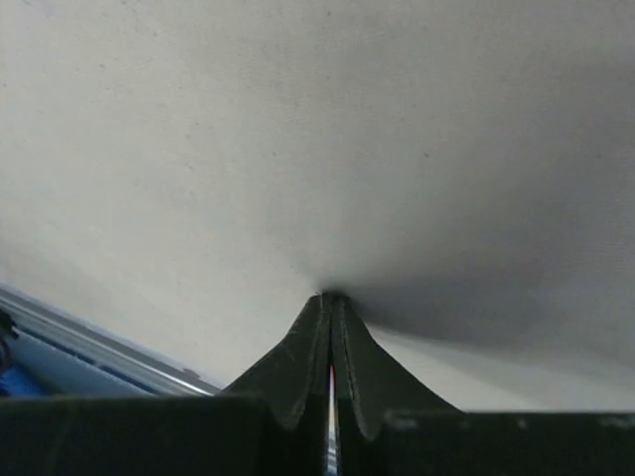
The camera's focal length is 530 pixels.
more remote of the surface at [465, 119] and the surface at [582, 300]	surface at [582, 300]
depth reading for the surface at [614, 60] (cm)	6.5
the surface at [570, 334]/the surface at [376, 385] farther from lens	surface at [570, 334]
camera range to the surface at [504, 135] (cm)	8.1
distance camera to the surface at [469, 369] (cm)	14.9
